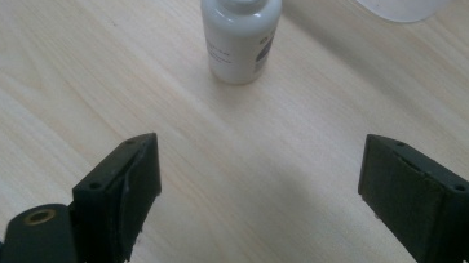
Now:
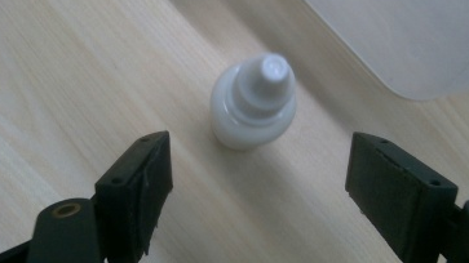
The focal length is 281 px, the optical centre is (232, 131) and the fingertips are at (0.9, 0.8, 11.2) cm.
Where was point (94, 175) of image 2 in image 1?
[101, 123]
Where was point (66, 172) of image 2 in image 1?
[74, 121]
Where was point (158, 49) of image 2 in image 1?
[152, 4]
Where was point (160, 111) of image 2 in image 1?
[159, 58]
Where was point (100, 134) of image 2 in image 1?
[104, 85]
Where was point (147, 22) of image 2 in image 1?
out of view
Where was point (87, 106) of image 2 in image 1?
[90, 61]
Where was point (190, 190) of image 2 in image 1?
[195, 127]
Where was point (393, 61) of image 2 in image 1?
out of view
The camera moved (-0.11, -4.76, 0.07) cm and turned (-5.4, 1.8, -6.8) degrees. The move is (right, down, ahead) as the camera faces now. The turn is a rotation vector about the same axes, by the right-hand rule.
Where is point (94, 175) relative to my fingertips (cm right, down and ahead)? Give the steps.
Same point in image 1: (101, 123)
Lens distortion: small
Corrected for the turn = (101, 123) rotated by (5.4, -1.8, 6.8) degrees = (92, 80)
Parallax in y = 80 − 175 = -95 px
Pixels from centre = 80 − 131 = -51 px
Depth = (focal length × move down − pixels from centre × move ahead) ÷ parallax = (281 × (-4.76) − (-51) × 0.07) ÷ (-95) = (-1337.56 − (-3.57)) ÷ (-95) = -1333.99 ÷ (-95) = 14.0 cm
Right of the camera = (x − centre x) × depth ÷ focal length = (94 − 232) × 14.0 ÷ 281 = -6.9 cm
Down from the camera = (y − centre y) × depth ÷ focal length = (175 − 131) × 14.0 ÷ 281 = 2.2 cm
Offset = (right, down, depth) − fingertips = (-6.9, 2.2, 14.0) − (0.9, 0.8, 11.2) = (-7.8, 1.4, 2.8) cm
Would the fingertips close on that exact spot? no
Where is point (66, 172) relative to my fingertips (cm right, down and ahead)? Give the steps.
Same point in image 1: (74, 121)
Lens distortion: small
Corrected for the turn = (74, 121) rotated by (5.4, -1.8, 6.8) degrees = (64, 74)
Parallax in y = 74 − 172 = -98 px
Pixels from centre = 74 − 131 = -57 px
Depth = (focal length × move down − pixels from centre × move ahead) ÷ parallax = (281 × (-4.76) − (-57) × 0.07) ÷ (-98) = (-1337.56 − (-3.99)) ÷ (-98) = -1333.57 ÷ (-98) = 13.6 cm
Right of the camera = (x − centre x) × depth ÷ focal length = (66 − 232) × 13.6 ÷ 281 = -8.0 cm
Down from the camera = (y − centre y) × depth ÷ focal length = (172 − 131) × 13.6 ÷ 281 = 2.0 cm
Offset = (right, down, depth) − fingertips = (-8.0, 2.0, 13.6) − (0.9, 0.8, 11.2) = (-8.9, 1.2, 2.4) cm
Would the fingertips close on that exact spot? no
